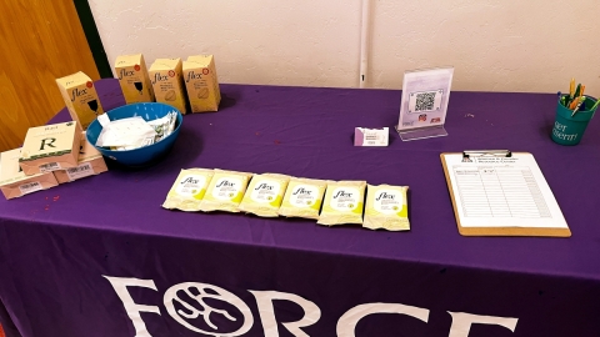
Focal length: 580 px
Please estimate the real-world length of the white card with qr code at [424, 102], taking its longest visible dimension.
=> 19cm
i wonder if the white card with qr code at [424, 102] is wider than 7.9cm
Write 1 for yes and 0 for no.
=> 1
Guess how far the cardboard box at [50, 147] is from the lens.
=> 141cm
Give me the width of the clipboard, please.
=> 20cm
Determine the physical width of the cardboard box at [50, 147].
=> 12cm
